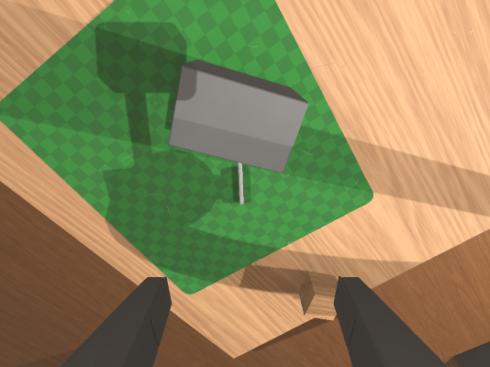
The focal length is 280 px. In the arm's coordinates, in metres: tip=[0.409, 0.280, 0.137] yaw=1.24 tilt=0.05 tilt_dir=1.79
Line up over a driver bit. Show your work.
Driver bit: at (240, 183)
Going straight down, the gripper lands at: (244, 148)
Error right in the picture ≈ -0.004 m
Error up in the picture ≈ -0.037 m
Picture right, in the arm's axes = (cos(yaw), sin(yaw)) = (cos(1.24), sin(1.24)) = (0.325, 0.946)
Picture up, in the arm's axes = (-sin(yaw), cos(yaw)) = (-0.946, 0.325)
Move = error right × picture right + error up × picture up = -0.004 × (0.325, 0.946) + (-0.037) × (-0.946, 0.325) = (0.034, -0.016) m
Goal = tip + move = (0.409, 0.280) + (0.034, -0.016) = (0.443, 0.264) m
Distance to move = √(0.034² + (-0.016)²) = 0.038 m
Lined up to begin with (within 0.02 m)? 0.038 ≥ 0.02, so no
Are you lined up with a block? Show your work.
Block: at (318, 295)
Going straight down, the gripper lands at: (244, 148)
Error right in the picture ≈ 0.086 m
Error up in the picture ≈ -0.173 m
Picture right, in the arm's axes = (cos(yaw), sin(yaw)) = (cos(1.24), sin(1.24)) = (0.325, 0.946)
Picture up, in the arm's axes = (-sin(yaw), cos(yaw)) = (-0.946, 0.325)
Move = error right × picture right + error up × picture up = 0.086 × (0.325, 0.946) + (-0.173) × (-0.946, 0.325) = (0.192, 0.025) m
Goal = tip + move = (0.409, 0.280) + (0.192, 0.025) = (0.601, 0.305) m
Distance to move = √(0.192² + 0.025²) = 0.194 m
Lined up (within 0.02 m)? 0.194 ≥ 0.02, so no
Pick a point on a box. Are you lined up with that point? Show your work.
Box: at (236, 116)
Going straight down, the gripper lands at: (244, 148)
Error right in the picture ≈ -0.006 m
Error up in the picture ≈ 0.052 m
Picture right, in the arm's axes = (cos(yaw), sin(yaw)) = (cos(1.24), sin(1.24)) = (0.325, 0.946)
Picture up, in the arm's axes = (-sin(yaw), cos(yaw)) = (-0.946, 0.325)
Move = error right × picture right + error up × picture up = -0.006 × (0.325, 0.946) + 0.052 × (-0.946, 0.325) = (-0.051, 0.011) m
Goal = tip + move = (0.409, 0.280) + (-0.051, 0.011) = (0.358, 0.291) m
Distance to move = √((-0.051)² + 0.011²) = 0.052 m
Lined up (within 0.02 m)? 0.052 ≥ 0.02, so no
